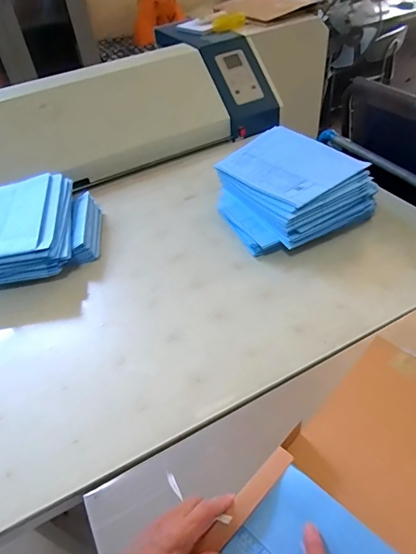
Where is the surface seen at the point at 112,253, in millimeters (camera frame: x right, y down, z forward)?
(-223, -56, 930)

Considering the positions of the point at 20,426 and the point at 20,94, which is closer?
the point at 20,426

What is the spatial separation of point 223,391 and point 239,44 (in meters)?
1.162

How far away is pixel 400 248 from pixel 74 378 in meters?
0.693

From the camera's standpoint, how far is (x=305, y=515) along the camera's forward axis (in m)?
0.482

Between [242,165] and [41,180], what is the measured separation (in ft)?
1.649

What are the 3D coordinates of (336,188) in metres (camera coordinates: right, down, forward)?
(0.262, -0.181, 0.820)

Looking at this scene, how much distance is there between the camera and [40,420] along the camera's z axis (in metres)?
0.646

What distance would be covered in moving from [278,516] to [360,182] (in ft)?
2.099

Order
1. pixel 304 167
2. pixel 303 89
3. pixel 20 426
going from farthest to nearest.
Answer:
pixel 303 89
pixel 304 167
pixel 20 426

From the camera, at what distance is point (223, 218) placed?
0.967m

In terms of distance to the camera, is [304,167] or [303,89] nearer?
[304,167]

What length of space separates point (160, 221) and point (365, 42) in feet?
6.547

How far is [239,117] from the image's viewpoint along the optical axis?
50.25 inches

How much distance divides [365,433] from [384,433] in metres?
0.027

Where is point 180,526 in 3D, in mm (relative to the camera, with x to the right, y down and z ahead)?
(-29, 270, 438)

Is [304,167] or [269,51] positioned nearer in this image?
[304,167]

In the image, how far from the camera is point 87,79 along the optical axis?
1.214 meters

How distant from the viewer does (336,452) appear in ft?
2.167

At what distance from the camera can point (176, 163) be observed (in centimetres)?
123.1

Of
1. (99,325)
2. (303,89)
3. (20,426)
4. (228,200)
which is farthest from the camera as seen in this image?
(303,89)

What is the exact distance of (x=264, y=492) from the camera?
49.6 centimetres

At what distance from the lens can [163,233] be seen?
0.961 metres
